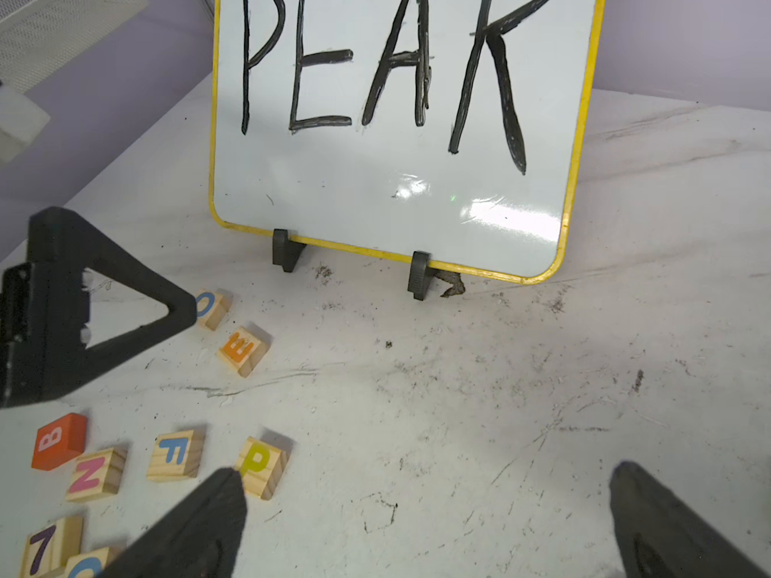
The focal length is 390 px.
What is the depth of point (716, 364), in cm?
26.3
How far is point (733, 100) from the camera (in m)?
0.398
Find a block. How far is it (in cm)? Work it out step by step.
Pixel: (59, 440)
Edge pixels: (49, 424), (68, 461)
Span in pixels = √((68 - 49)² + (461 - 424)²) = 42 px
True span ≈ 3.3 cm
Depth = focal length × true span / span in pixels = 390 × 3.3 / 42 = 30.6 cm
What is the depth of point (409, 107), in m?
0.309
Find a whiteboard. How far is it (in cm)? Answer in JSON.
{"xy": [372, 189], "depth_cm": 32.8}
